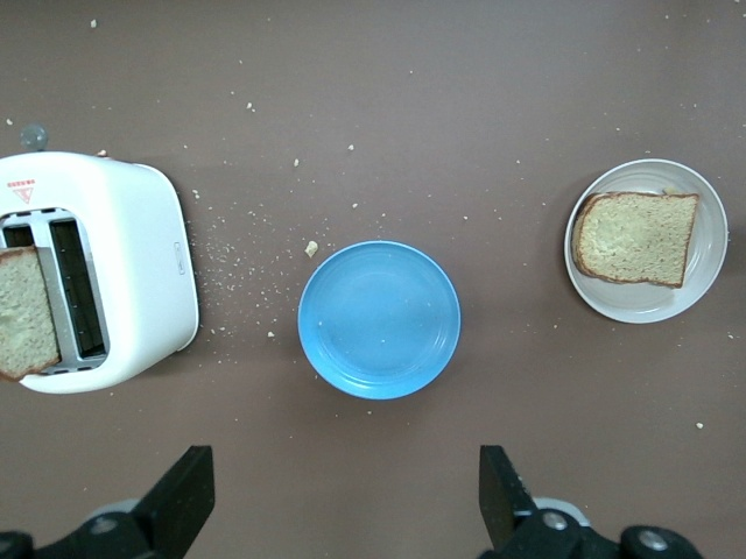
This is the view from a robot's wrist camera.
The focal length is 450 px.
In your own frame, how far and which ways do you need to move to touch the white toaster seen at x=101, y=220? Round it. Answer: 0.23 metres to the left, 0.10 metres up, 0.24 metres forward
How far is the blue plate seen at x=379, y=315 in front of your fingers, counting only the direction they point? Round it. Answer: 0.41 metres
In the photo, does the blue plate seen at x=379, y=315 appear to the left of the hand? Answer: No
